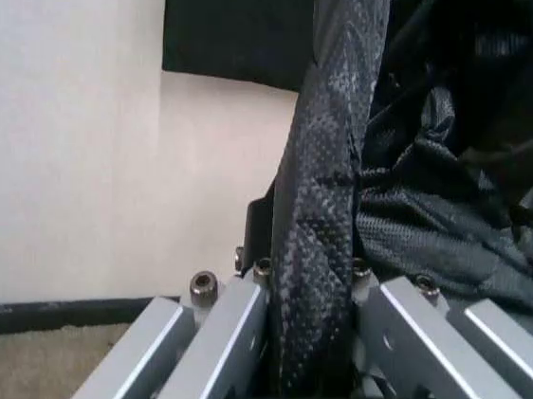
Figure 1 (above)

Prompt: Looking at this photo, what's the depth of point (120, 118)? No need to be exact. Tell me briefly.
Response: Around 40 cm.

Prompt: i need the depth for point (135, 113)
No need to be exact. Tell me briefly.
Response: Somewhere near 40 cm.

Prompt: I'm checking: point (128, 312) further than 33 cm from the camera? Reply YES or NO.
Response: YES

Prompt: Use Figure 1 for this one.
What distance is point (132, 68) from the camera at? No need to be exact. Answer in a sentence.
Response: It's about 37 cm away.

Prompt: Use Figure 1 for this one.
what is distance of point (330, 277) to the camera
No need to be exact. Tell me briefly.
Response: Maybe 9 cm.

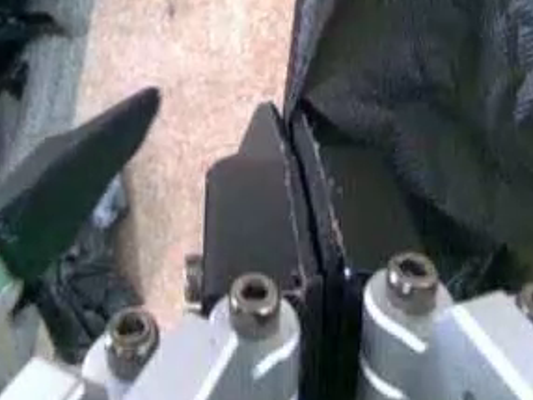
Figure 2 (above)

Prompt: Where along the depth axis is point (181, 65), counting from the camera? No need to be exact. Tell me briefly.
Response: Somewhere near 61 cm.

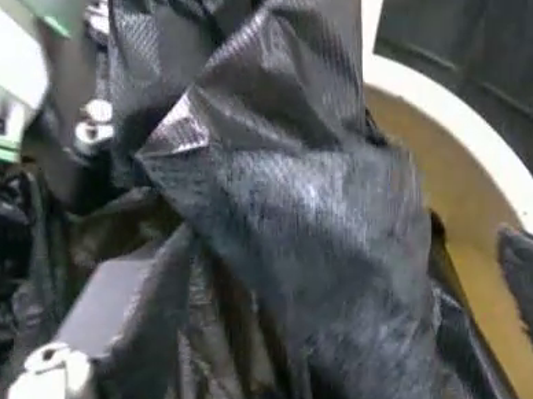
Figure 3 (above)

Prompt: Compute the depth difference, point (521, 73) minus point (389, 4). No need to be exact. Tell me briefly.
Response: Around -8 cm, I think.

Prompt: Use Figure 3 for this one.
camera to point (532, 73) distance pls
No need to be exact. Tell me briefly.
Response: Somewhere near 42 cm.

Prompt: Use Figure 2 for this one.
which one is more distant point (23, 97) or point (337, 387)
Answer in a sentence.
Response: That would be point (23, 97).

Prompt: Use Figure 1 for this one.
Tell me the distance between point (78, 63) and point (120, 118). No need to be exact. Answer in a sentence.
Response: I get 7 cm.

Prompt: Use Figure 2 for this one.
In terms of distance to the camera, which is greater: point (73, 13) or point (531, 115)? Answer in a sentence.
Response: My answer is point (73, 13).

